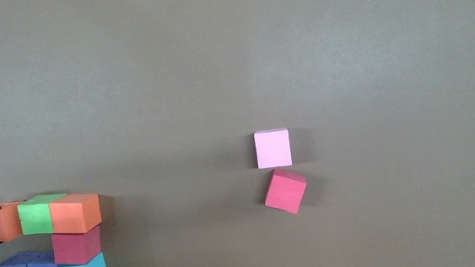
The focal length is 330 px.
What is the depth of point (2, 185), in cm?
66.0
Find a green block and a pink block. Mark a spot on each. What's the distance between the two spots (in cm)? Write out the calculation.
Green block: at (35, 212), depth ≈ 60.5 cm
Pink block: at (288, 185), depth ≈ 57.9 cm
Gap across the image ≈ 47.4 cm
Depth gap = 60.5 − 57.9 = 2.6 cm
Distance = √(gap across the image² + depth gap²) = √(47.4² + 2.6²) = 47.5 cm
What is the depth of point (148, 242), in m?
0.68
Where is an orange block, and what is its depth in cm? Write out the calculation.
Location: (76, 214)
Edges: (75, 194), (75, 232)
Apparent size = 232 − 194 = 38 px
Physical size ≈ 7.4 cm
Distance from the camera = focal length × physical size / apparent size = 330 × 7.4 / 38 = 64.3 cm
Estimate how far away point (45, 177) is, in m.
0.65
